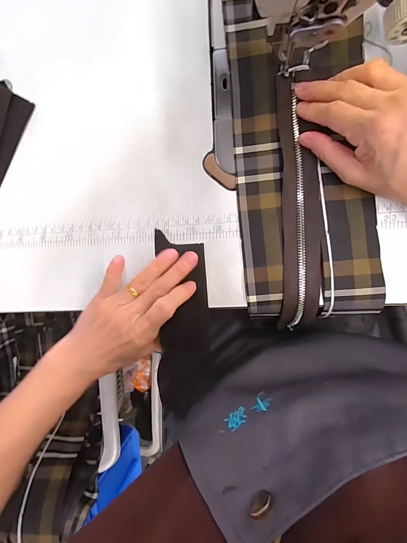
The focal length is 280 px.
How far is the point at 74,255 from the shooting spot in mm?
283

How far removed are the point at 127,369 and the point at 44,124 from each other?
29.99 inches

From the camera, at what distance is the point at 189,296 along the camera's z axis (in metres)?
0.256

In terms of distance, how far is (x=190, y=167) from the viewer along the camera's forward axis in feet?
0.876

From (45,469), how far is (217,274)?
0.343 meters

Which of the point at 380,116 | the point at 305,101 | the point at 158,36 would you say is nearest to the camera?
the point at 380,116

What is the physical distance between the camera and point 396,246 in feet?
0.973

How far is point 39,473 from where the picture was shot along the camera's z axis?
0.352 m

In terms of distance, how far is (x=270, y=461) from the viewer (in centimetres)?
16.7

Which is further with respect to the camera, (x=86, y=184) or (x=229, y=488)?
(x=86, y=184)

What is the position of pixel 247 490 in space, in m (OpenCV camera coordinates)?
(0.025, 0.125, 0.159)

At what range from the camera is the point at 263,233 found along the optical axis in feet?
0.837

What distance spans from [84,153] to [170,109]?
0.316ft

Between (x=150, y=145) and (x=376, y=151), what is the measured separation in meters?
0.192

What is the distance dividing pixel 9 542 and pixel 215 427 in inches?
13.00

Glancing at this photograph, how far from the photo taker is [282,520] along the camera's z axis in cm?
13.6

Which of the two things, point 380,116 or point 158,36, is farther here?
point 158,36

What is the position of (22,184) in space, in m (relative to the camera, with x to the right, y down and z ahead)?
(-0.187, -0.090, 0.287)

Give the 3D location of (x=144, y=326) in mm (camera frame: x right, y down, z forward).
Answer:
(-51, 48, 239)

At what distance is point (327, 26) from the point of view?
0.573 ft

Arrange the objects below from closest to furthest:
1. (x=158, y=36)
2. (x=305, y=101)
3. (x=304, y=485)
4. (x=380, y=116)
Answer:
(x=304, y=485), (x=380, y=116), (x=305, y=101), (x=158, y=36)

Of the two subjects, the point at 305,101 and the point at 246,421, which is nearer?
the point at 246,421

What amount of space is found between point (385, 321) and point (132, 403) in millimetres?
844
